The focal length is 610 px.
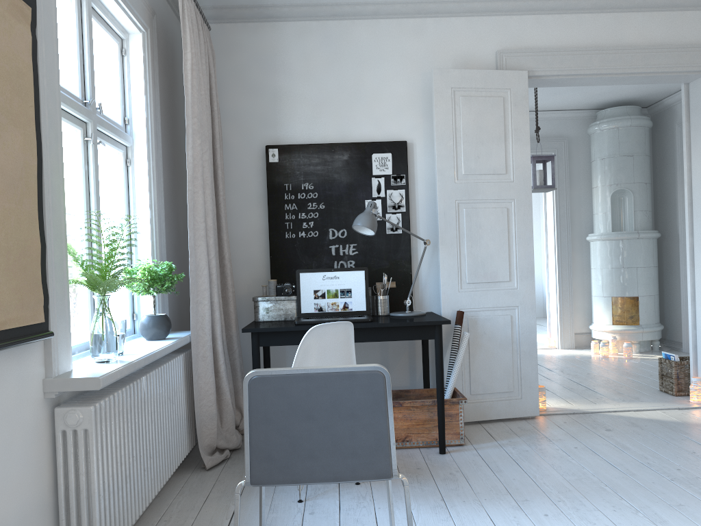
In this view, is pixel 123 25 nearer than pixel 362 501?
No

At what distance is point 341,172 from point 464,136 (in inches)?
33.2

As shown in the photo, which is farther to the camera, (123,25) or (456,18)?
(456,18)

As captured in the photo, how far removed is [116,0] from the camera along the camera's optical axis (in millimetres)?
2821

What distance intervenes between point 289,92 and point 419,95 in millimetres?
879

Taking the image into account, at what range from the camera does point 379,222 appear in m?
4.08

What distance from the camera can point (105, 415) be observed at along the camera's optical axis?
2112 mm

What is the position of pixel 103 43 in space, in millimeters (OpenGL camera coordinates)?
(-1209, 1130, -2975)

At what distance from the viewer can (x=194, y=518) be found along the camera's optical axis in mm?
2661

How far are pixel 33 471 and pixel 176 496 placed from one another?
1143 mm

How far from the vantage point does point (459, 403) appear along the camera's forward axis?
354 centimetres

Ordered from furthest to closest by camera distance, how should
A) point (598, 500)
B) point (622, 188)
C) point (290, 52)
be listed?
point (622, 188) → point (290, 52) → point (598, 500)

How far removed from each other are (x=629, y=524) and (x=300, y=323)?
1865mm

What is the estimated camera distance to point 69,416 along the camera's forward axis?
199cm

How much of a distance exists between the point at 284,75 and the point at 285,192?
80 cm

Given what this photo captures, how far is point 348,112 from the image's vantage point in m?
4.12

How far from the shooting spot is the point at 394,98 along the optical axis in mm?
4129

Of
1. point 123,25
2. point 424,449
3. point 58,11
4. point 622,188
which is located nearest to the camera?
point 58,11

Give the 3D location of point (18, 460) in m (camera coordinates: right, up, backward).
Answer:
(-0.99, -0.55, -1.81)

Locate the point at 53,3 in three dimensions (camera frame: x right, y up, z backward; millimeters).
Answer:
(-1031, 941, -2109)

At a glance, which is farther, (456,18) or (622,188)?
(622,188)

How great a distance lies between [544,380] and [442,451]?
2.32 metres

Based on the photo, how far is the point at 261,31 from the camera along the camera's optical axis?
13.4 ft
